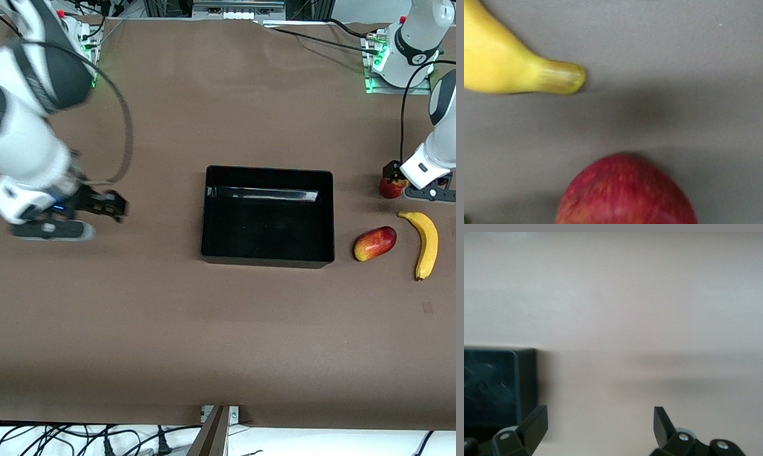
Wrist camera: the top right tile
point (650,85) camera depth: 21.4 cm
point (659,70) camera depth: 21.2 cm
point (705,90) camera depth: 21.4 cm
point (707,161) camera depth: 22.5 cm
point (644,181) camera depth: 19.6 cm
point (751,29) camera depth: 20.4 cm
